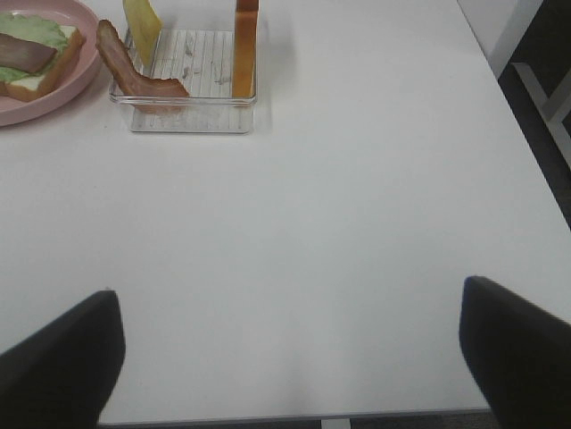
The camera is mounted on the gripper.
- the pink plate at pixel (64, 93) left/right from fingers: Left by 20 cm.
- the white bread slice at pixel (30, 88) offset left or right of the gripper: Left by 24 cm.
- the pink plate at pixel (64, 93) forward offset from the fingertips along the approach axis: 34 cm.
